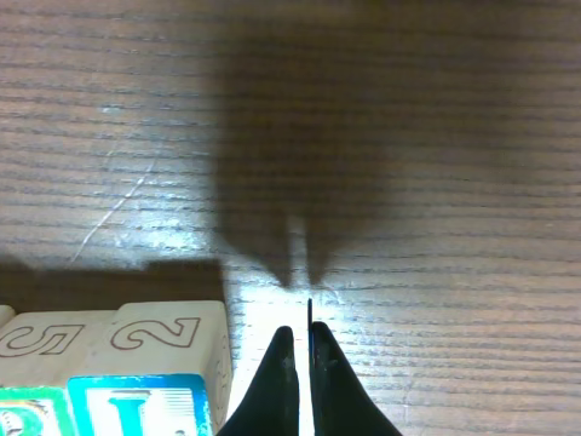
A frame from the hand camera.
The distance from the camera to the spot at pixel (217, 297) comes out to 11.2 cm.
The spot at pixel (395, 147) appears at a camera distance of 9.8 cm.
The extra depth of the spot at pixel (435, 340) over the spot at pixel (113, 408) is 2.8 cm.
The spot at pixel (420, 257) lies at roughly 10.8 cm from the camera.
